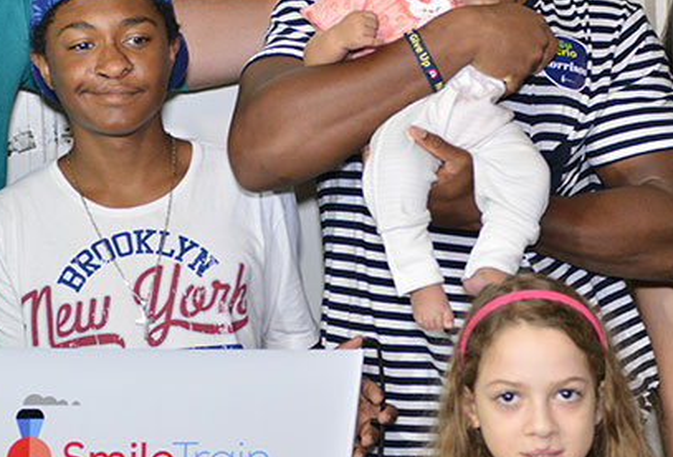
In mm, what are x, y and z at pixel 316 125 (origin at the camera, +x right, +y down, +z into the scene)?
(-34, -175, 2240)

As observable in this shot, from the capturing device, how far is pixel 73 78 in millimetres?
2492

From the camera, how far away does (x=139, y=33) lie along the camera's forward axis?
99.5 inches

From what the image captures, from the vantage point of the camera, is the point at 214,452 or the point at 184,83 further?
the point at 184,83

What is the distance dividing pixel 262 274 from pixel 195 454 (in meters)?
0.43

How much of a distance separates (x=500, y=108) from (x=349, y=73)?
11.0 inches

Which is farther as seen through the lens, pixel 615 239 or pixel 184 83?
pixel 184 83

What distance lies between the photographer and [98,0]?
2507mm

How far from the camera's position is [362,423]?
242cm

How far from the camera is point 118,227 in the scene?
2.52 metres

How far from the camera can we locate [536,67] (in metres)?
2.33

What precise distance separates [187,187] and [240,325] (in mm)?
285

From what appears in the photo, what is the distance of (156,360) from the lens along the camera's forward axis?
2.30 m

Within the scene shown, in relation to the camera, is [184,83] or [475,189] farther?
[184,83]

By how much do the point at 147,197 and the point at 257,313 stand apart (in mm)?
314

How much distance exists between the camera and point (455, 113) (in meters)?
2.27

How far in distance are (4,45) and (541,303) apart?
1.21 m

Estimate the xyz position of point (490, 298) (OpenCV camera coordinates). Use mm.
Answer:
(255, 115, 2242)

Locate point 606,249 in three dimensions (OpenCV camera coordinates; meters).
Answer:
(0.47, 0.03, 2.34)

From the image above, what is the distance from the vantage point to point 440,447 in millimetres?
2295

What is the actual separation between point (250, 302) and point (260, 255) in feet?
0.31
